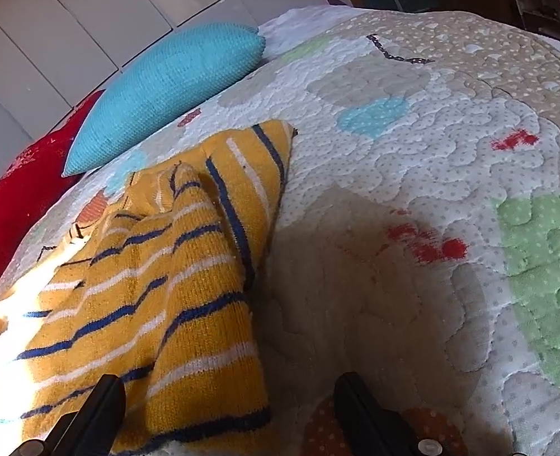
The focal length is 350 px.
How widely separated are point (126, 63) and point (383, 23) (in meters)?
1.959

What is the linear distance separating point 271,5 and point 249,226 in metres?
2.040

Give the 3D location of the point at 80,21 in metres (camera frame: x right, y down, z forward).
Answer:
(-1.139, -1.357, 1.593)

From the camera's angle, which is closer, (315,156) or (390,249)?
(390,249)

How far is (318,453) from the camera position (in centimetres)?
9.2

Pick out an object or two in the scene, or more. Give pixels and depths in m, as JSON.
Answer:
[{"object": "teal cushion", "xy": [163, 86], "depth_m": 0.511}]

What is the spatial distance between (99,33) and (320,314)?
226.6 centimetres

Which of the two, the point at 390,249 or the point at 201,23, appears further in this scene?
the point at 201,23

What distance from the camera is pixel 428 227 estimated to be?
0.454 ft

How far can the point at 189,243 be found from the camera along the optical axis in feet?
0.454

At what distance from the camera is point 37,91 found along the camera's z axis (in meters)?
1.793

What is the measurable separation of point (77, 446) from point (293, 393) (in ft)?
0.253

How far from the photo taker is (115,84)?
559 mm

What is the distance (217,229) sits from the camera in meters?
0.146

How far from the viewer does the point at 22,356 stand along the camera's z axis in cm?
15.6

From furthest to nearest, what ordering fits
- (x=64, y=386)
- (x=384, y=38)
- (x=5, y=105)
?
(x=5, y=105) > (x=384, y=38) > (x=64, y=386)

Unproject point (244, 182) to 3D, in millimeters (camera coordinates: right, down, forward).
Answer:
(-21, -27, 201)

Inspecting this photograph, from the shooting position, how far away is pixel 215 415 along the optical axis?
9.0 cm
